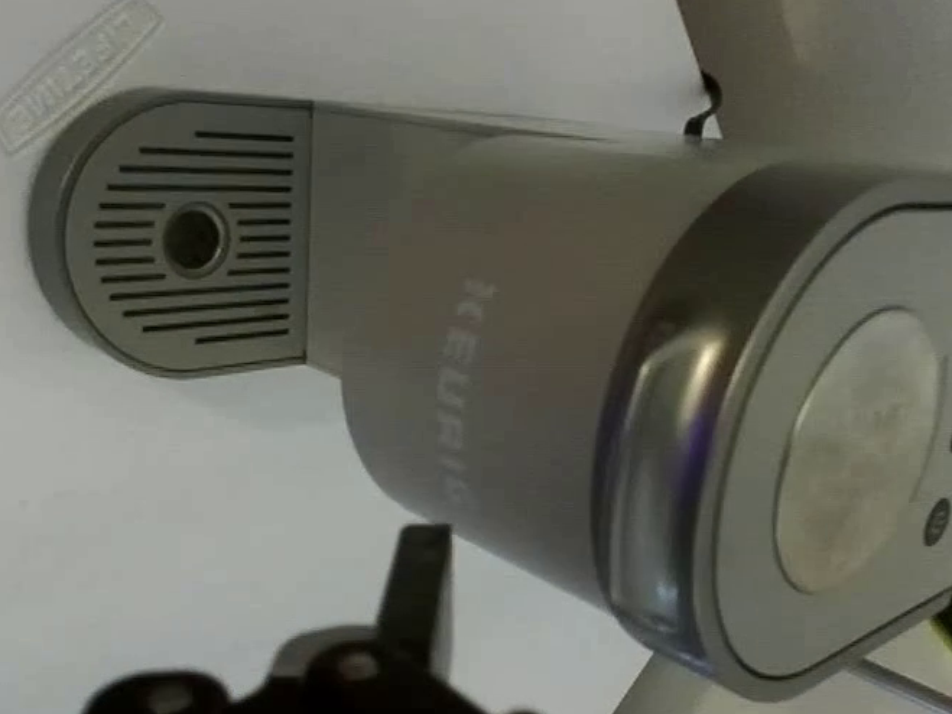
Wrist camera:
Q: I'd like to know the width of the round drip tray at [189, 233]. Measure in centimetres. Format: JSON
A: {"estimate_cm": 11}
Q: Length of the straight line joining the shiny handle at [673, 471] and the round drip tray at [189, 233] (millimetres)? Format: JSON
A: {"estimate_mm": 296}
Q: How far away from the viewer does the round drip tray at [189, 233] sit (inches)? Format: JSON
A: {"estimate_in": 17}
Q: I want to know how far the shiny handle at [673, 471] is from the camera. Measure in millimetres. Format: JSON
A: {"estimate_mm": 193}
